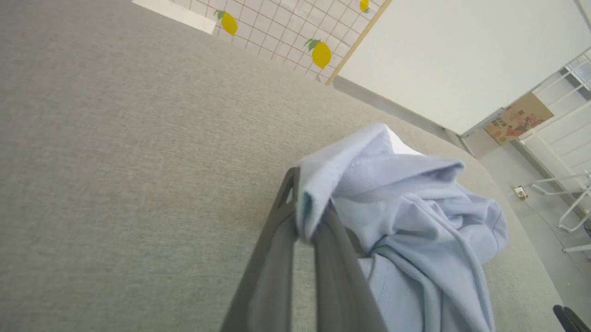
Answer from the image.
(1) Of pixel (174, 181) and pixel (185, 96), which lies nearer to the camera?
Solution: pixel (174, 181)
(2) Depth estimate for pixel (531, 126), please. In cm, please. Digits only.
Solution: 202.5
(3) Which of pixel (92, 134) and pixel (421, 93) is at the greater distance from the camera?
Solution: pixel (421, 93)
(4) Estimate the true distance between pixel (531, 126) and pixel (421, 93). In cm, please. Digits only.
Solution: 174.3
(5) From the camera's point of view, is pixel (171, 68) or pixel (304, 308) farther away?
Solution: pixel (171, 68)
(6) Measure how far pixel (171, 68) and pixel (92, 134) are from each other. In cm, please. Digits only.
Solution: 10.2
